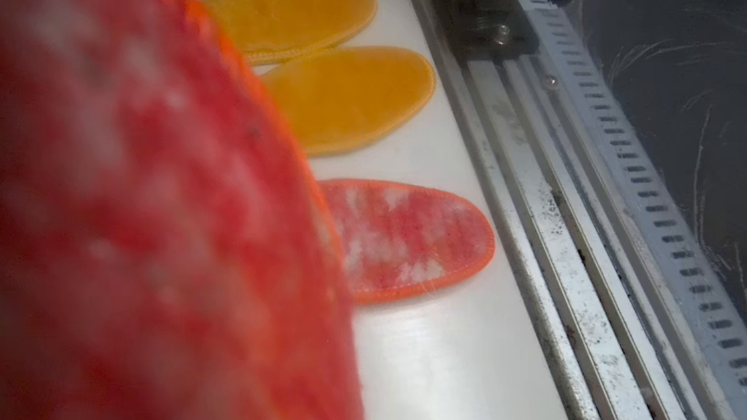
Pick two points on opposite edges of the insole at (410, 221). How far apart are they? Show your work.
True span ≈ 6.6 cm
Endpoints: (399, 183), (430, 291)
Apparent span = √((430 - 399)² + (291 - 183)²) = 112 px
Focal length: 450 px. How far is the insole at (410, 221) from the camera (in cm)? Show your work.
Distance = focal length × true span / apparent span = 450 × 6.6 / 112 = 26.5 cm
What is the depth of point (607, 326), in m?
0.253
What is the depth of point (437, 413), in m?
0.218
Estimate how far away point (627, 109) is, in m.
0.336
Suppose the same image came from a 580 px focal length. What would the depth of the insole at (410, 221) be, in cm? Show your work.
Distance = focal length × true span / apparent span = 580 × 6.6 / 112 = 34.2 cm
